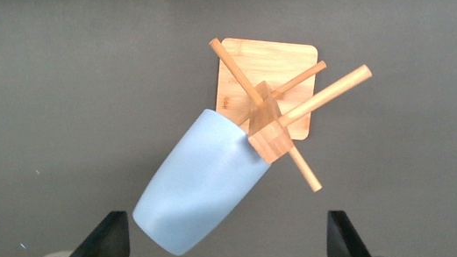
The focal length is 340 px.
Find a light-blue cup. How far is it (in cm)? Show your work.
Position in the image: (212, 167)
Endpoints: (153, 238), (243, 131)
Size in pixels = √((243 - 153)² + (238 - 131)²) = 140 px
Physical size ≈ 10.7 cm
Distance from the camera = focal length · physical size / size in pixels = 340 · 10.7 / 140 = 26.0 cm
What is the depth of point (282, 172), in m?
0.603
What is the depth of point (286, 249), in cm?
62.1
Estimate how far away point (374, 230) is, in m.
0.610
